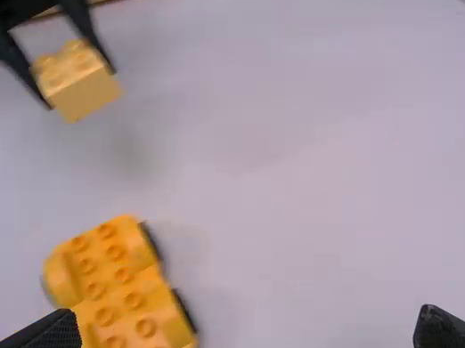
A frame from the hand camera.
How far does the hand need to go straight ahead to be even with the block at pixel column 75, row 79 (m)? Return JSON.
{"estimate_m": 0.105}

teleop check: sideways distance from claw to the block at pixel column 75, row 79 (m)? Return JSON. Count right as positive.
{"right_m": -0.082}

